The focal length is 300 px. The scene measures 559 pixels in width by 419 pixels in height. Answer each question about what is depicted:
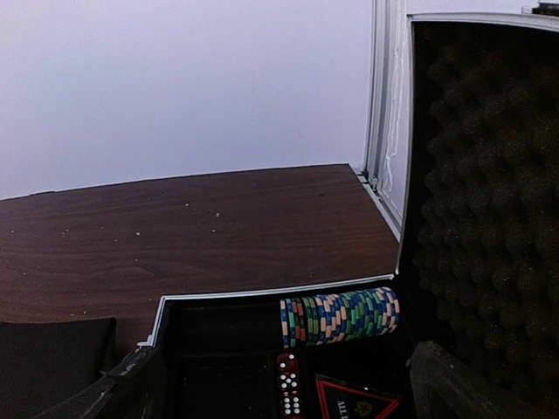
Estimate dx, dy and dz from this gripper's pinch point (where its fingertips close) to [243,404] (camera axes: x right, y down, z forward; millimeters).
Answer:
(-30, 84, 84)

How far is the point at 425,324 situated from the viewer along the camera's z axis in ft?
0.63

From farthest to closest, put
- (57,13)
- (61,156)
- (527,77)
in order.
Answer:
(61,156)
(57,13)
(527,77)

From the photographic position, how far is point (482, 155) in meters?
0.13

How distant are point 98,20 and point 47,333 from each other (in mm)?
460

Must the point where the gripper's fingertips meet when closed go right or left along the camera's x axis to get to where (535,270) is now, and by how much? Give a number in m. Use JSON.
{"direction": "right", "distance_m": 0.114}

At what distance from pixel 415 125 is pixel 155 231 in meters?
0.33

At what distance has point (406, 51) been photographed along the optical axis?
38.3 cm

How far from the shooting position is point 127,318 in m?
0.25

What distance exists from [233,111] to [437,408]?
470mm

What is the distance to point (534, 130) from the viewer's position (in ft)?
0.30

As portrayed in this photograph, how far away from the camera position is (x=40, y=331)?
0.21 m

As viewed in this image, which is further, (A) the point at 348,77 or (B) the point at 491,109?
(A) the point at 348,77

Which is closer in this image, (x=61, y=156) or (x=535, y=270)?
(x=535, y=270)

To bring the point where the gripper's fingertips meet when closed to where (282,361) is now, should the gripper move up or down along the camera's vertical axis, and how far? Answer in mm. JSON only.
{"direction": "down", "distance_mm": 57}

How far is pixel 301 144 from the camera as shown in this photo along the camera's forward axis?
1.658 ft

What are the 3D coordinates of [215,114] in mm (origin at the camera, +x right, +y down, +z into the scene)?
(-112, -152, 464)

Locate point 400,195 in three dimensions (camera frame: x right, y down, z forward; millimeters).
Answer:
(185, -19, 446)

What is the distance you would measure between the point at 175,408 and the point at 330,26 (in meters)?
0.51

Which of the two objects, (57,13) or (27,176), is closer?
(57,13)

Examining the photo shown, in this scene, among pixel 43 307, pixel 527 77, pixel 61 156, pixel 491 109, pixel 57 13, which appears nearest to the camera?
pixel 527 77

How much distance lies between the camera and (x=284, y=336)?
0.657ft

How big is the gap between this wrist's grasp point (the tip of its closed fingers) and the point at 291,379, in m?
0.11

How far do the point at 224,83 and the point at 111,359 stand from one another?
1.342 ft

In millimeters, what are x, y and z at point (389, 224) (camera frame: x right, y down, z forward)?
(134, 22, 362)

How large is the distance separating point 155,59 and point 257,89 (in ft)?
0.57

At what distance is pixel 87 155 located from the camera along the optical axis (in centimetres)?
46.8
